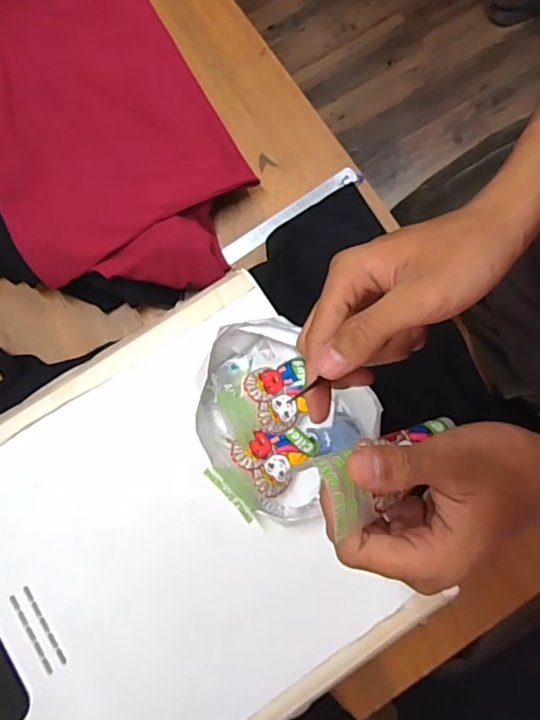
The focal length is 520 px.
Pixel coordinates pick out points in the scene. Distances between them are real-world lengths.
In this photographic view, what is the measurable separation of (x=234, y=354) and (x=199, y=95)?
44.8 centimetres

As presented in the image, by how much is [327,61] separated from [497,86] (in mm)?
535

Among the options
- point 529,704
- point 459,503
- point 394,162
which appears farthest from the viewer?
point 394,162

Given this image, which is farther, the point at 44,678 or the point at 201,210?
the point at 201,210

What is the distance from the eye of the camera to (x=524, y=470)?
25.9cm

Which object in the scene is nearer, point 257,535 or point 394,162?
point 257,535

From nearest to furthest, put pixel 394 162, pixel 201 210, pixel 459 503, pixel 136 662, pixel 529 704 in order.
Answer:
pixel 459 503, pixel 136 662, pixel 201 210, pixel 529 704, pixel 394 162

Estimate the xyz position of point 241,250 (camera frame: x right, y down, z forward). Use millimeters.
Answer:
(-40, -161, 736)

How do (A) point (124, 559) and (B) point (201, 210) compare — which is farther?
(B) point (201, 210)

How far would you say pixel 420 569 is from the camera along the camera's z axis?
246 millimetres

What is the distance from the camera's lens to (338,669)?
0.535 meters

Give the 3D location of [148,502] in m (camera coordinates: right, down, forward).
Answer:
(-0.126, 0.146, 0.559)

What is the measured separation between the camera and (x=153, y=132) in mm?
726

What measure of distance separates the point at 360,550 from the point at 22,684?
0.454 meters

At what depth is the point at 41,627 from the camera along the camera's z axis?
1.760ft

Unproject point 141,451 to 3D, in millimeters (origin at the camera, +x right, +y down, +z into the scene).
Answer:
(-136, 94, 563)

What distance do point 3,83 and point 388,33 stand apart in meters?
1.325

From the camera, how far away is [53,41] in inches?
28.49

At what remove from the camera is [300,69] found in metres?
1.571

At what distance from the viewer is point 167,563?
550 mm

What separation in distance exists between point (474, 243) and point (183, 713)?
1.667ft

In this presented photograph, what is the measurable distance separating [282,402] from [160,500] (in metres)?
0.173

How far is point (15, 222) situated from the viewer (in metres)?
0.677
